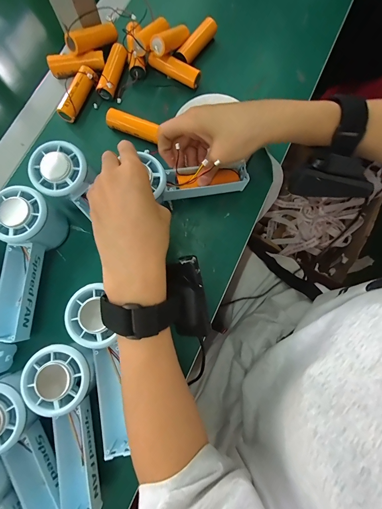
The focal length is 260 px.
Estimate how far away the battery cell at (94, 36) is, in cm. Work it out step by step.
Opposite edges: (67, 45), (116, 29)
True size ≈ 6.8 cm
Apparent size = √((116 − 67)² + (45 − 29)²) = 52 px
Distance = focal length × true size / apparent size = 260 × 6.8 / 52 = 34.0 cm
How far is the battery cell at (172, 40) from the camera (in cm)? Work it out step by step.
Opposite edges: (150, 49), (189, 31)
True size ≈ 5.6 cm
Apparent size = √((189 − 150)² + (49 − 31)²) = 43 px
Distance = focal length × true size / apparent size = 260 × 5.6 / 43 = 33.9 cm
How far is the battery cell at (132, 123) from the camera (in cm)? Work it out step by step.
Opposite edges: (105, 116), (157, 134)
True size ≈ 6.9 cm
Apparent size = √((157 − 105)² + (134 − 116)²) = 55 px
Distance = focal length × true size / apparent size = 260 × 6.9 / 55 = 32.6 cm
